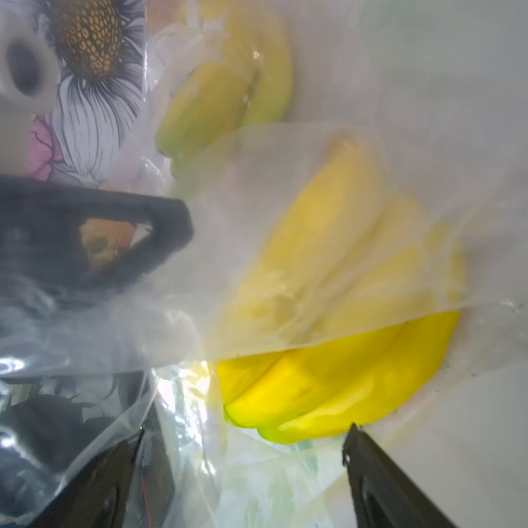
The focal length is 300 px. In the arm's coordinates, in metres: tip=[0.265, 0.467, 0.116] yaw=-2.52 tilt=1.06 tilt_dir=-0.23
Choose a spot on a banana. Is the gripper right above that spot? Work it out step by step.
Banana: at (407, 365)
Spot straight below the gripper: (355, 418)
Error right in the picture ≈ 0.020 m
Error up in the picture ≈ 0.023 m
Picture right, in the arm's axes = (cos(yaw), sin(yaw)) = (cos(-2.52), sin(-2.52)) = (-0.813, -0.582)
Picture up, in the arm's axes = (-sin(yaw), cos(yaw)) = (0.582, -0.813)
Move = error right · picture right + error up · picture up = 0.020 · (-0.813, -0.582) + 0.023 · (0.582, -0.813) = (-0.003, -0.030) m
New position = tip + move = (0.265, 0.467) + (-0.003, -0.030) = (0.262, 0.437) m
Length of the move = √((-0.003)² + (-0.030)²) = 0.030 m
Lined up (within 0.02 m)? 0.030 ≥ 0.02, so no
